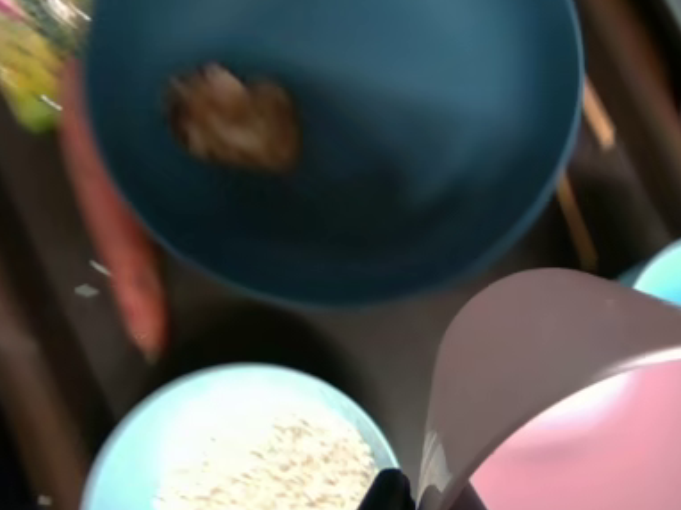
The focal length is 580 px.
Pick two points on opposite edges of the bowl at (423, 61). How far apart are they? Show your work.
Physical size ≈ 18.8 cm
Opposite edges: (98, 139), (573, 139)
Size in pixels = 573 − 98 = 475 px
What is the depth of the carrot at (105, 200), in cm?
25.1
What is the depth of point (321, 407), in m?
0.241
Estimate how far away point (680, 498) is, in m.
0.129
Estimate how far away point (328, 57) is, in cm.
27.5
